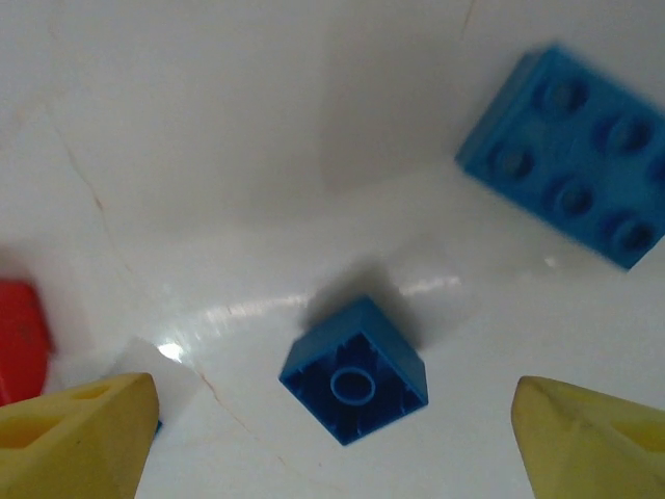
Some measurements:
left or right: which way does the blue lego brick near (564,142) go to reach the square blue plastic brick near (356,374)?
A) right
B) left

B

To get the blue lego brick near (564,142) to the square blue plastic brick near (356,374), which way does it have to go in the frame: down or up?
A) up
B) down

B

